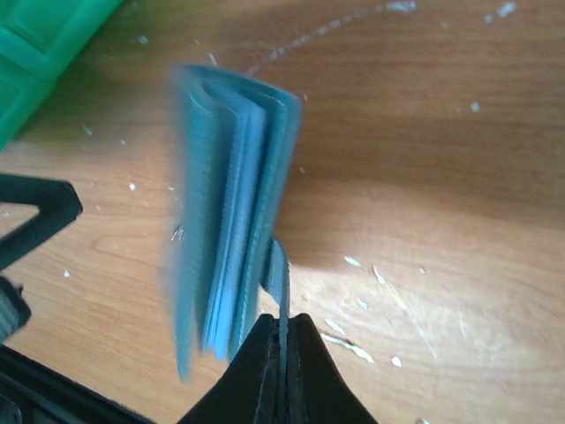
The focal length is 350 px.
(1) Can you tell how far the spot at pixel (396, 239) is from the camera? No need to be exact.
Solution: 15 cm
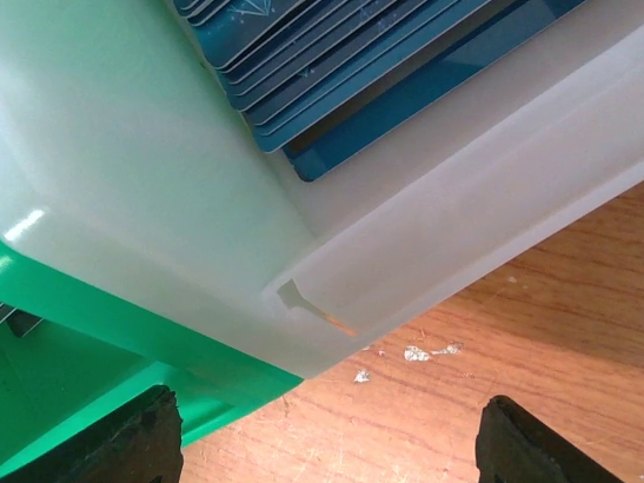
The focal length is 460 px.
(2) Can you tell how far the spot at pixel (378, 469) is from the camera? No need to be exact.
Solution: 13 cm
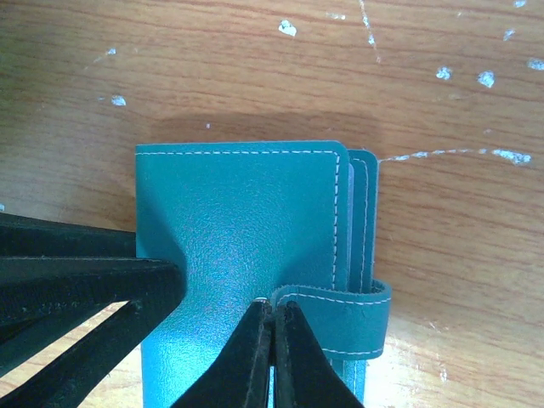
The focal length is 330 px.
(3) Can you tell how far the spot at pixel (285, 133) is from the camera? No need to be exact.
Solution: 11 cm
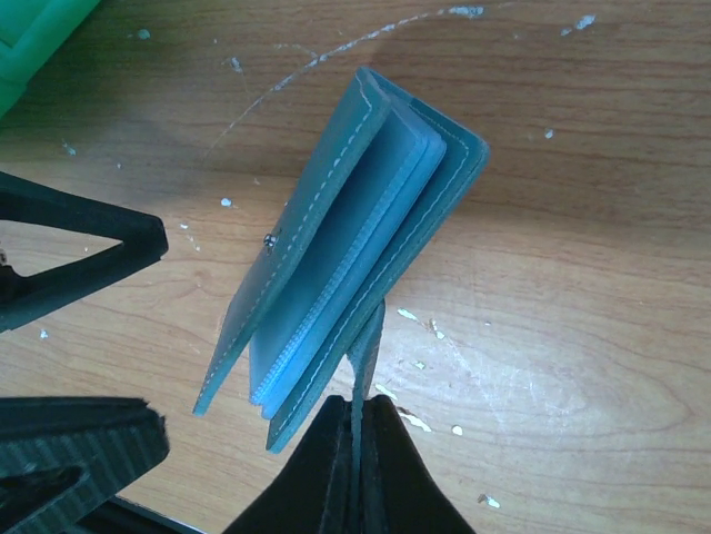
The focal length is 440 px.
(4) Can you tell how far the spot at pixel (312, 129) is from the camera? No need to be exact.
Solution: 17 cm
